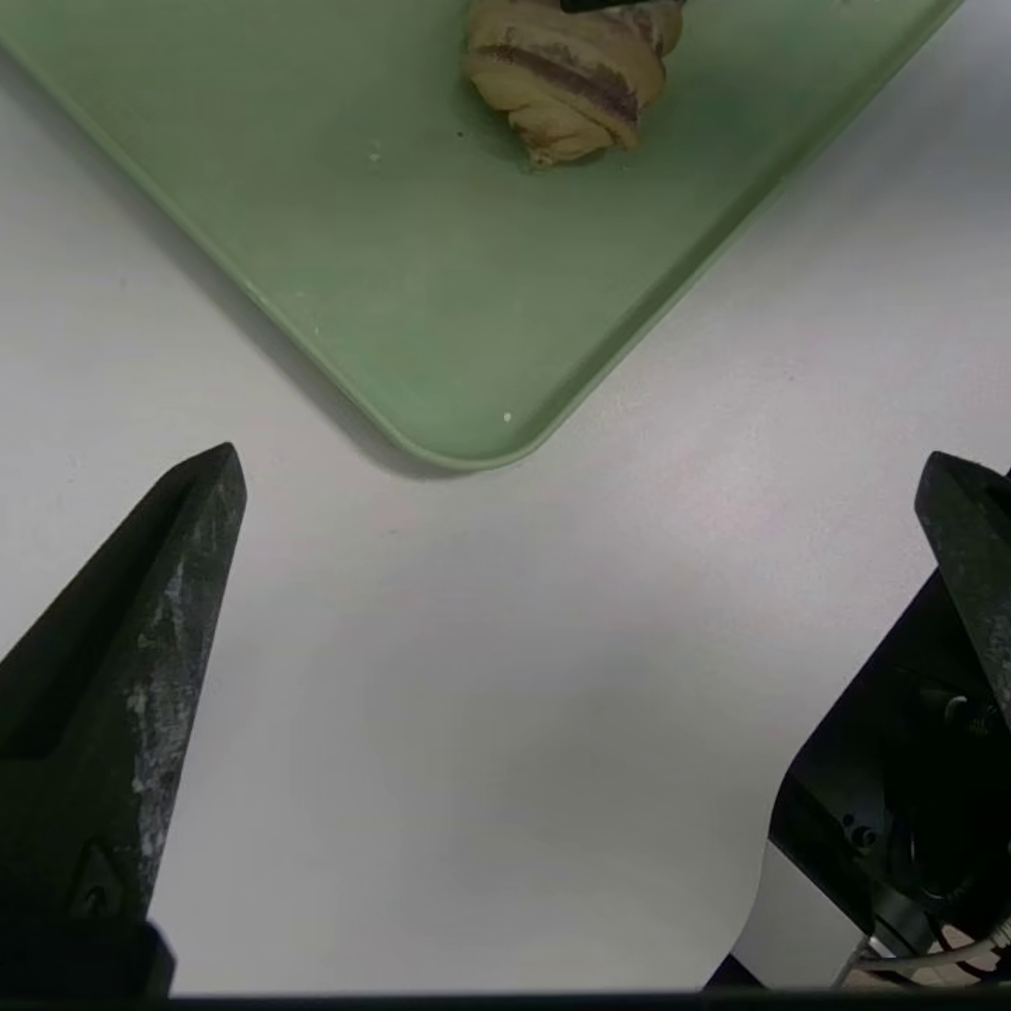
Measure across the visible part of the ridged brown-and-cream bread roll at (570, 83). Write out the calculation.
Physical span ≈ 5.9 cm
Endpoints: (472, 83), (664, 83)
Span in the image = 664 − 472 = 192 px
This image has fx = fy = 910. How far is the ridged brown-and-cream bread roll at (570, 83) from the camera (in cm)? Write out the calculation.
Distance from the camera = focal length × physical span / span in the image = 910 × 5.9 / 192 = 28.0 cm
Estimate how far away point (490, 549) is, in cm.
28.5
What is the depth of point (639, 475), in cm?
30.1
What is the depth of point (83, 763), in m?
0.073
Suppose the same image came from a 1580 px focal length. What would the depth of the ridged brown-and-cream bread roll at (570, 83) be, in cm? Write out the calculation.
Distance from the camera = focal length × physical span / span in the image = 1580 × 5.9 / 192 = 48.6 cm
